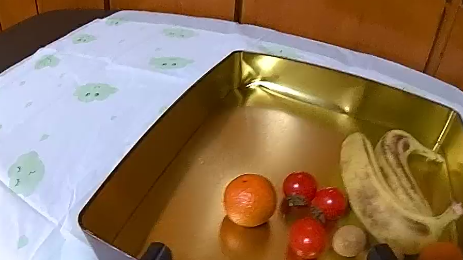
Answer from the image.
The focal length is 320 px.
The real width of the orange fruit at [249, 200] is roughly 0.038 metres.
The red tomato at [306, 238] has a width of 0.026 metres.
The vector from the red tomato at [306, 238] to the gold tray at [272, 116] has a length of 0.173 metres.
